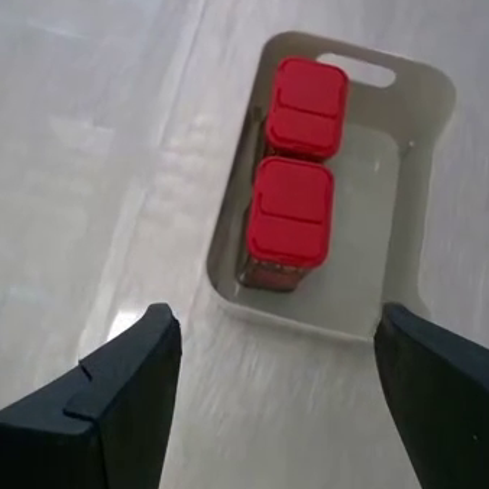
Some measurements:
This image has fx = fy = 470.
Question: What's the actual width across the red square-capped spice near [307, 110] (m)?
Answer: 0.048 m

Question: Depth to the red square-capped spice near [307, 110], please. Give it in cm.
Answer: 29.3 cm

